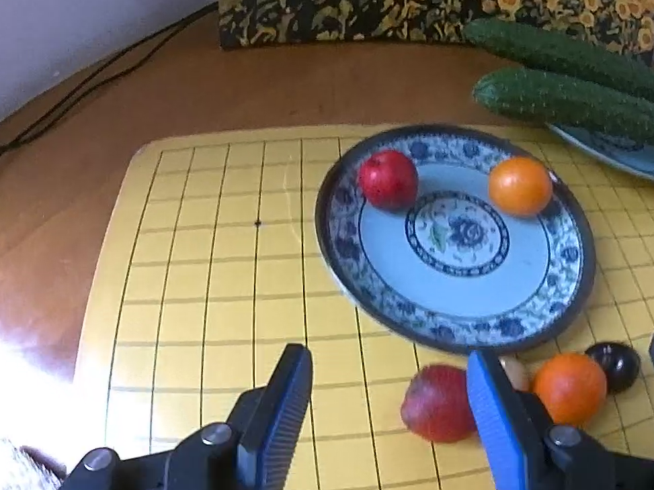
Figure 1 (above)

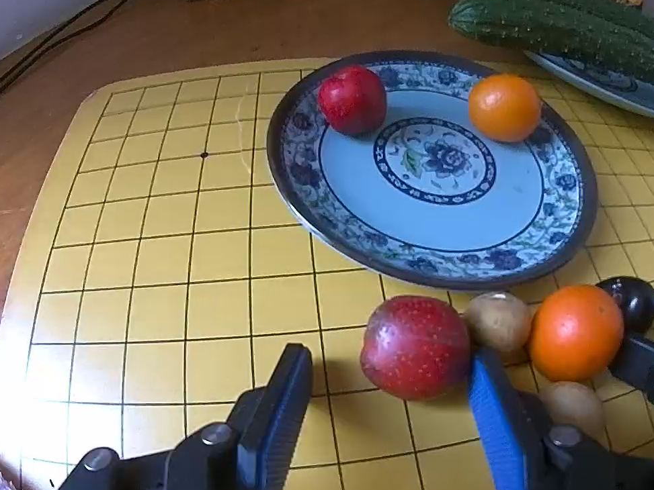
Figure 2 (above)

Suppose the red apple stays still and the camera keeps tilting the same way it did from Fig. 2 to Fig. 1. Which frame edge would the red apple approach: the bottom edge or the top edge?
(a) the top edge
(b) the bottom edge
a
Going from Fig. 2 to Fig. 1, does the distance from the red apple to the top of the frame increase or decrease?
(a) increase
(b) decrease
b
